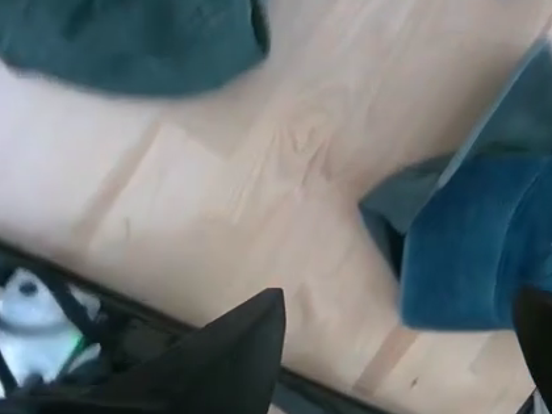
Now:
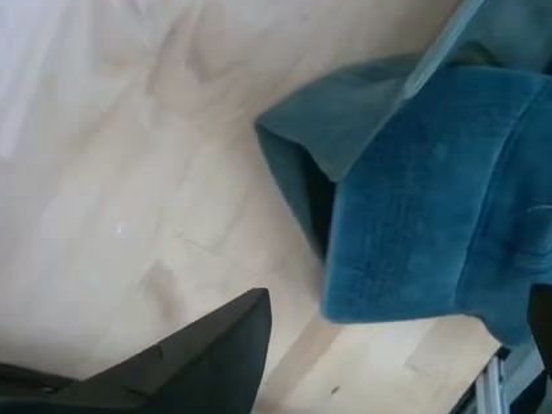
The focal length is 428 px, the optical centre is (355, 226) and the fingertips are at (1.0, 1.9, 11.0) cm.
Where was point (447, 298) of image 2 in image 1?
[489, 312]
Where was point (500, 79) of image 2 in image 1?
[513, 163]
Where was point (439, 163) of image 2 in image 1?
[471, 221]
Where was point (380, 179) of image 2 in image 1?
[431, 231]
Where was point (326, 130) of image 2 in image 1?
[396, 205]
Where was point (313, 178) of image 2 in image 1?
[391, 233]
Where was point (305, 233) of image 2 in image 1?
[388, 266]
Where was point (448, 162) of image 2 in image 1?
[477, 220]
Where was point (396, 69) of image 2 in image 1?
[438, 164]
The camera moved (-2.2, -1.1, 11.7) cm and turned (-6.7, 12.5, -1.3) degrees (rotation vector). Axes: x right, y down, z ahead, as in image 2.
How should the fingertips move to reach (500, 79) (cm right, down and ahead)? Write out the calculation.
Same point in image 1: (513, 163)
Lens distortion: small
Without the rotation = (513, 163) rotated by (6.7, -12.5, 1.3) degrees = (418, 118)
Shift in x = 418 - 500 = -82 px
Pixels from centre = 418 - 355 = 63 px
Depth = (focal length * move right - pixels from centre * move ahead) / shift = (428 * (-2.2) - 63 * 11.7) / (-82) = (-941.6 - 737.1) / (-82) = -1678.7 / (-82) = 20.5 cm
Right of the camera = (x - centre x) * depth / focal length = (500 - 355) * 20.5 / 428 = 6.9 cm
Down from the camera = (y - centre y) * depth / focal length = (79 - 226) * 20.5 / 428 = -7.0 cm
From the fingertips = (right, down, depth) - fingertips = (6.9, -7.0, 20.5) - (1.0, 1.9, 11.0) = (5.9, -8.9, 9.5) cm
If I closed now, would that point be between the fingertips? no
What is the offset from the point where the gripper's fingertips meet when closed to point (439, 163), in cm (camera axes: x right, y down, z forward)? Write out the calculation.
Same point in image 1: (471, 221)
Lens distortion: small
Without the rotation = (471, 221) rotated by (6.7, -12.5, 1.3) degrees = (376, 173)
Shift in x = 376 - 439 = -63 px
Pixels from centre = 376 - 355 = 21 px
Depth = (focal length * move right - pixels from centre * move ahead) / shift = (428 * (-2.2) - 21 * 11.7) / (-63) = (-941.6 - 245.7) / (-63) = -1187.3 / (-63) = 18.8 cm
Right of the camera = (x - centre x) * depth / focal length = (439 - 355) * 18.8 / 428 = 3.7 cm
Down from the camera = (y - centre y) * depth / focal length = (163 - 226) * 18.8 / 428 = -2.8 cm
From the fingertips = (right, down, depth) - fingertips = (3.7, -2.8, 18.8) - (1.0, 1.9, 11.0) = (2.7, -4.7, 7.8) cm
If I closed now, would that point be between the fingertips? no
